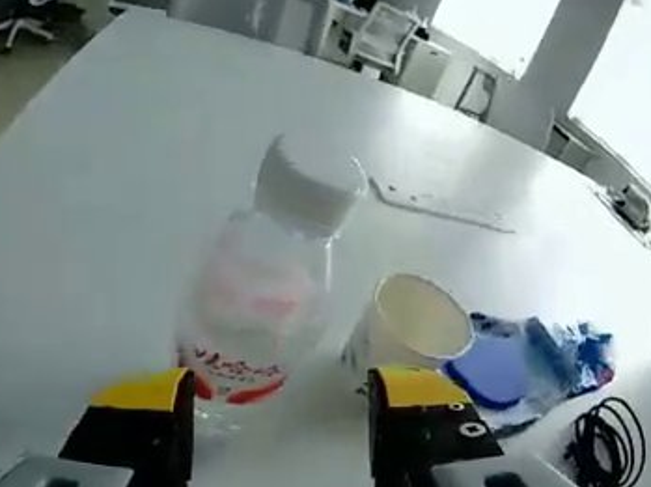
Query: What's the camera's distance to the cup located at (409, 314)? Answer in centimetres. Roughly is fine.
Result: around 24 cm
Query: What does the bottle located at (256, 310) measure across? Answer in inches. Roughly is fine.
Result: around 2 in
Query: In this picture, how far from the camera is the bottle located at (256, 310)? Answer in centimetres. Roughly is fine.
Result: around 13 cm
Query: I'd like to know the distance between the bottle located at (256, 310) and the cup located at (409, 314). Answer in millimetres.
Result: around 149 mm
